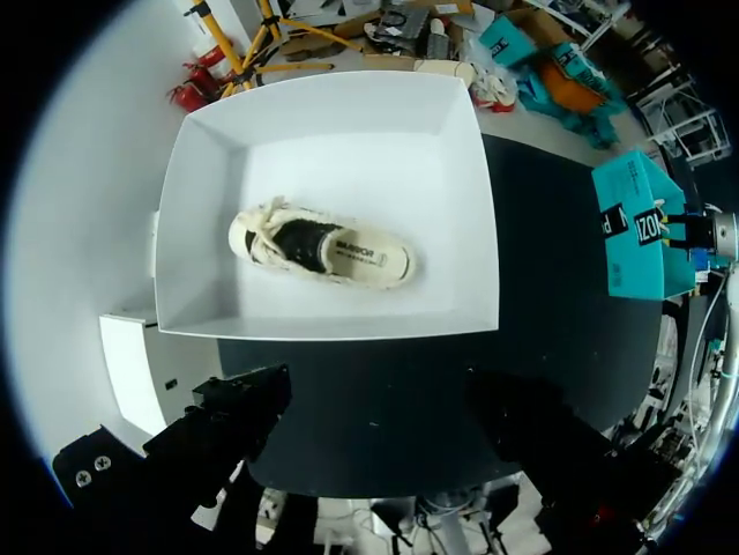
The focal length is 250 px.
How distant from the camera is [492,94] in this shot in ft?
3.24

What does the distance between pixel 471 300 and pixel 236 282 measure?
1.120 ft

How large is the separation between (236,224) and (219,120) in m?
0.17

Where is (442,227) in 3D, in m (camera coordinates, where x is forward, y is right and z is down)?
(0.344, 0.098, -0.083)

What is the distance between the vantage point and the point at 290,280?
0.34 m

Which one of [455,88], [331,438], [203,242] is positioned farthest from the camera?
[331,438]

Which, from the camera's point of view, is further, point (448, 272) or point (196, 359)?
point (196, 359)

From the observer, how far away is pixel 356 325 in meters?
0.28

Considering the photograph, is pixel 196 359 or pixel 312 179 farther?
pixel 196 359

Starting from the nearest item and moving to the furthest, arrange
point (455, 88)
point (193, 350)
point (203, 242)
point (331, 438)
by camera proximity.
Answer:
point (455, 88) → point (203, 242) → point (331, 438) → point (193, 350)

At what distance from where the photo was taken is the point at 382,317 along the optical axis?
1.096ft

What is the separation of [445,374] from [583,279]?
33.4cm

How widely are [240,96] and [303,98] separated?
8.6cm

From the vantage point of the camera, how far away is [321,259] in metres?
0.26

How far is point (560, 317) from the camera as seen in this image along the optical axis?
34.9 cm

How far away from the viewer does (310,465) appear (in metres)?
0.34

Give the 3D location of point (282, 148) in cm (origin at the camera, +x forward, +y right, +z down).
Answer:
(34.1, -15.6, -22.5)

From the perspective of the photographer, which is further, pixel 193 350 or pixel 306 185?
pixel 193 350

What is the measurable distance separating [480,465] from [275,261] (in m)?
0.51

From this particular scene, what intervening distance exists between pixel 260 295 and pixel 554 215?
52.5cm

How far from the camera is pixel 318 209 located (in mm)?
343

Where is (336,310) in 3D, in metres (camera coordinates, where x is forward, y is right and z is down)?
(0.344, -0.056, 0.038)

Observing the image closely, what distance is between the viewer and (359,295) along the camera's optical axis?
344 millimetres
